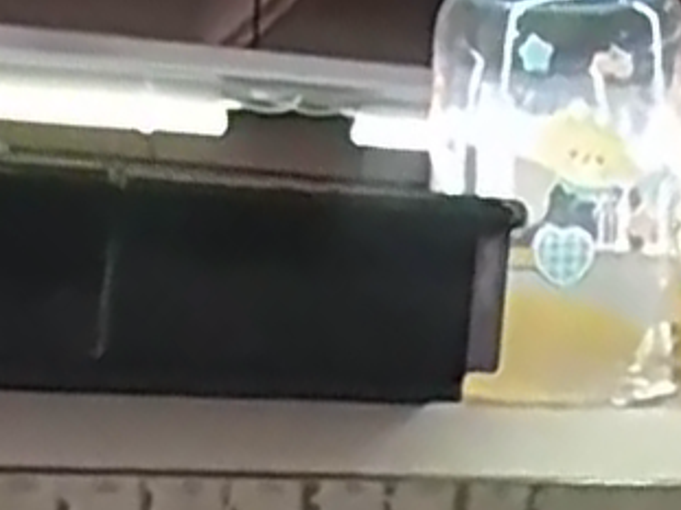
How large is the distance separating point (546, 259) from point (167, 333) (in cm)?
12.1

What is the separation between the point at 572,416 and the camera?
0.40 meters

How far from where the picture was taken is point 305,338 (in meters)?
0.36

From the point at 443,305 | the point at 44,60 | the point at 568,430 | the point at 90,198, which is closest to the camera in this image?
the point at 90,198

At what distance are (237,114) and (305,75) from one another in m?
0.07

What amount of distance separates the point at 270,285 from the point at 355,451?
0.188ft

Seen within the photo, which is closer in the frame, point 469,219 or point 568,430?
point 469,219

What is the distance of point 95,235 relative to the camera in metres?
0.33

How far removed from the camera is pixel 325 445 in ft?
1.24

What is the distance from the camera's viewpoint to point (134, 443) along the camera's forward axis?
0.36 m

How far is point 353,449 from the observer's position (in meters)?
0.38

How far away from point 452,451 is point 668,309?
0.312ft

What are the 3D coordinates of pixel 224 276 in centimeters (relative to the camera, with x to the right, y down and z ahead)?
(-2.6, 0.5, 34.5)

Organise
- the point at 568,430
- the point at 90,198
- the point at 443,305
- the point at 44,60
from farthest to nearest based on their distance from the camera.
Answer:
1. the point at 44,60
2. the point at 568,430
3. the point at 443,305
4. the point at 90,198

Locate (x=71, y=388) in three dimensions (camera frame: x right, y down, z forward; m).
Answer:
(-0.060, 0.030, 0.346)

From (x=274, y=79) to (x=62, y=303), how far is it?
1.16 meters

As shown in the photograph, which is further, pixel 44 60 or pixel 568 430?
pixel 44 60

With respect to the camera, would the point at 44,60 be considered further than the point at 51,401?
Yes

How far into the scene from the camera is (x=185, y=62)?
1.45 metres

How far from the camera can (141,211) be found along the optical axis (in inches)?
12.89

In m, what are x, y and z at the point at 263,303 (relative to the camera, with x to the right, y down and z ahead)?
(-0.018, 0.011, 0.350)

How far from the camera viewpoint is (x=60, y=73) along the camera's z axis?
1.39 metres
